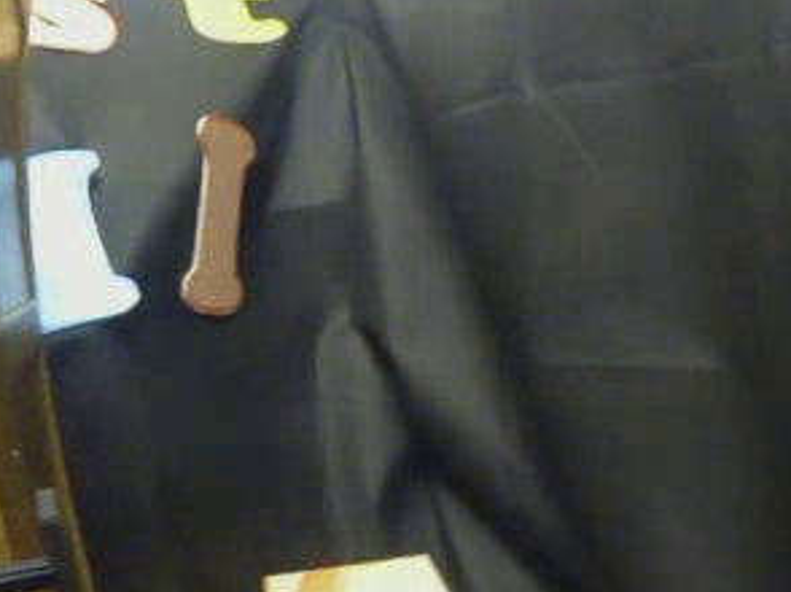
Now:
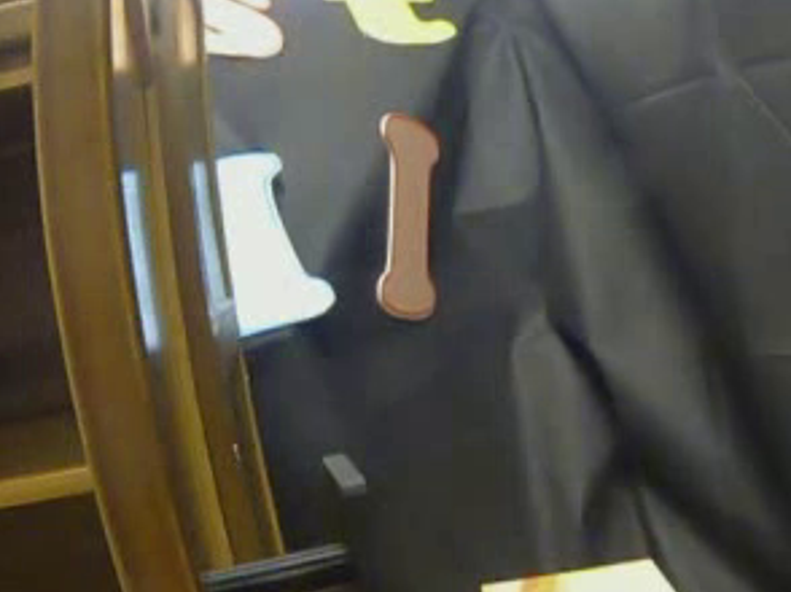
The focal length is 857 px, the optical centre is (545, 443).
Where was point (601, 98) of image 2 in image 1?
[417, 105]
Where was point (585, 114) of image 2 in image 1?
[401, 120]
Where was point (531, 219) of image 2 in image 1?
[343, 219]
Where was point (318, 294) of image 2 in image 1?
[123, 292]
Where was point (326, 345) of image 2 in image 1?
[132, 340]
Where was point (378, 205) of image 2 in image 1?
[189, 205]
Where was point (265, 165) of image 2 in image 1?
[81, 162]
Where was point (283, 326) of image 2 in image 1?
[87, 323]
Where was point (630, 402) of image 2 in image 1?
[426, 402]
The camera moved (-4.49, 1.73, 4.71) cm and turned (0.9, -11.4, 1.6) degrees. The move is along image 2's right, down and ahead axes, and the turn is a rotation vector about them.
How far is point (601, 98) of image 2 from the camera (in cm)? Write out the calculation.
In image 1: (417, 105)
Lens distortion: too large to triangulate
Depth by eye: about 110.0 cm
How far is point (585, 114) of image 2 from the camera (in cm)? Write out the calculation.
In image 1: (401, 120)
Lens distortion: too large to triangulate
Depth by eye: about 116.1 cm
